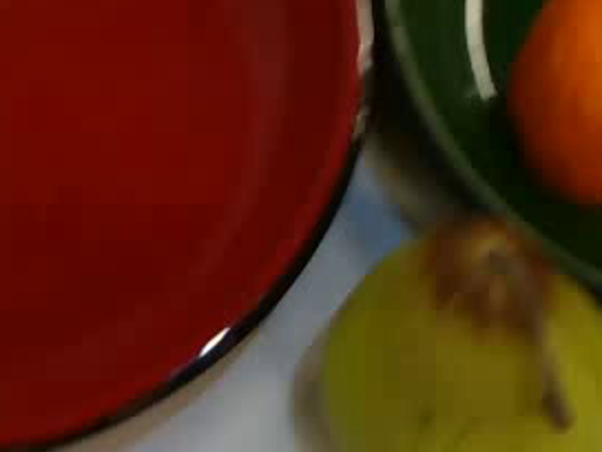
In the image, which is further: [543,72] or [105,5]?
[105,5]

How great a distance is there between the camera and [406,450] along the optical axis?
1.037ft

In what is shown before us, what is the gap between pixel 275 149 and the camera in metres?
0.39

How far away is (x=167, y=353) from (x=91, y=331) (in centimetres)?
3.0

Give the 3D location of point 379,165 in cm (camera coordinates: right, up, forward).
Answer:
(2.4, 1.8, 40.6)

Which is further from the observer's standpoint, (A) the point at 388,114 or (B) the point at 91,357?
(A) the point at 388,114

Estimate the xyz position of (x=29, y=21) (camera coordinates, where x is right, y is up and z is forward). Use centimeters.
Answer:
(-8.3, 6.2, 41.4)

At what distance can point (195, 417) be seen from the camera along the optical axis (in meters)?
0.37

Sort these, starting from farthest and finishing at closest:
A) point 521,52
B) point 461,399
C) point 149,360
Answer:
1. point 521,52
2. point 149,360
3. point 461,399

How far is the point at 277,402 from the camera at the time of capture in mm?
375

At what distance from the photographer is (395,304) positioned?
31.4cm

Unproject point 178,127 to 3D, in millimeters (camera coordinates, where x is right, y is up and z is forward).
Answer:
(-37, 29, 402)

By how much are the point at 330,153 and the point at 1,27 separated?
115mm

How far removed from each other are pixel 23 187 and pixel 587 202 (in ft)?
0.54

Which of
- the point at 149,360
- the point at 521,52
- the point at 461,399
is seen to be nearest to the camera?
the point at 461,399

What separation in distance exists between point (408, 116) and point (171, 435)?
0.370 feet

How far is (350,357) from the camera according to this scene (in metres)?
0.33

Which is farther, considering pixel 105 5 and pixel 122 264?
pixel 105 5

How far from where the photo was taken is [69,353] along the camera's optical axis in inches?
14.63

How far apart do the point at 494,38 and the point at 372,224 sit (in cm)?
7.1

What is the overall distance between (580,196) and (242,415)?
11.7 cm

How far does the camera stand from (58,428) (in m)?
0.34

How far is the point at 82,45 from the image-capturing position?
0.41 m
